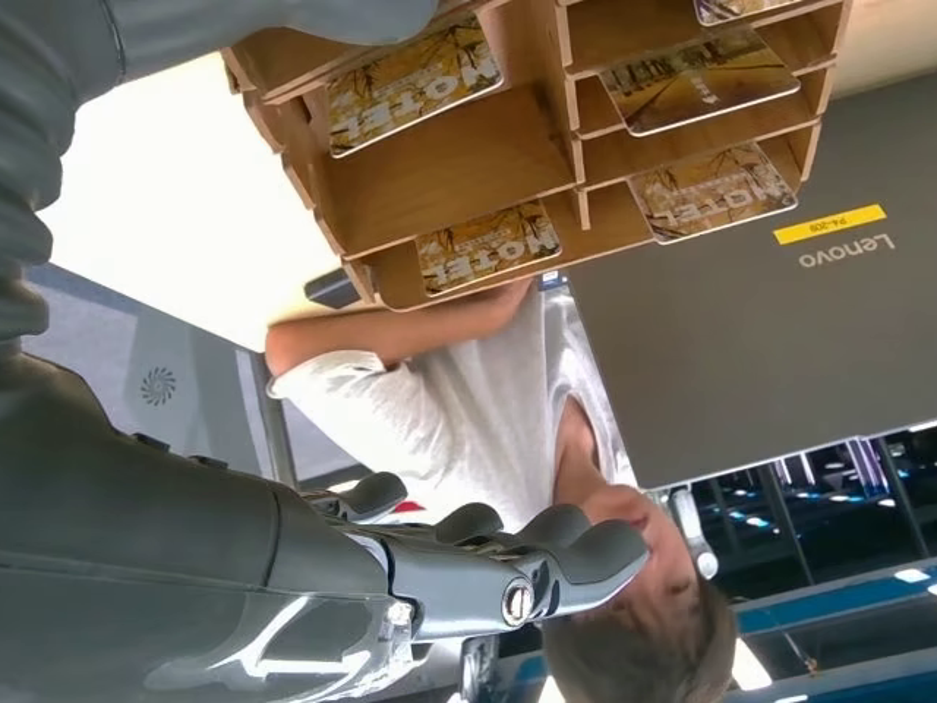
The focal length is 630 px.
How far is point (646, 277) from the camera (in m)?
0.41
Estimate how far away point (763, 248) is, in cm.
40.3
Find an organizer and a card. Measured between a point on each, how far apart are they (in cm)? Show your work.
Organizer: at (535, 142), depth ≈ 24.1 cm
Card: at (437, 72), depth ≈ 17.8 cm
Offset across the image ≈ 3.4 cm
Depth offset = 24.1 - 17.8 = 6.3 cm
Straight-line distance = sqrt(offset across the image^2 + depth offset^2) = sqrt(3.4^2 + 6.3^2) = 7.2 cm
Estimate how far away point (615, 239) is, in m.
0.25
